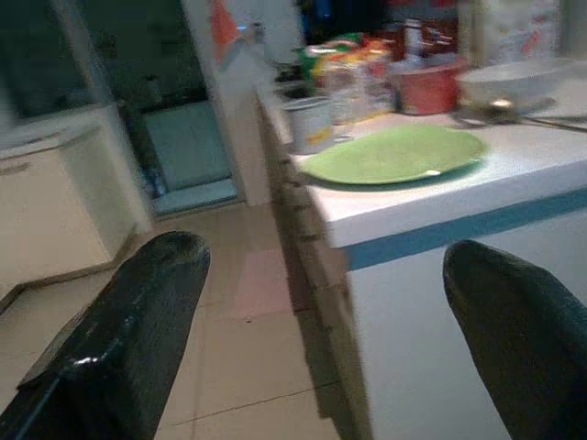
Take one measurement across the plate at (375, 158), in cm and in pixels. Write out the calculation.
True span ≈ 22.7 cm
Edge pixels: (305, 172), (479, 139)
Apparent span = √((479 − 305)² + (172 − 139)²) = 177 px
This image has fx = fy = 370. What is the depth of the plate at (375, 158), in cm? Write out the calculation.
Depth = focal length × true span / apparent span = 370 × 22.7 / 177 = 47.5 cm
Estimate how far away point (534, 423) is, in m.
0.068
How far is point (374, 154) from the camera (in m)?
0.549
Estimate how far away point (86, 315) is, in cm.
6.4
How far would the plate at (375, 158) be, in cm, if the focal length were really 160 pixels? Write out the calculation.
Depth = focal length × true span / apparent span = 160 × 22.7 / 177 = 20.5 cm
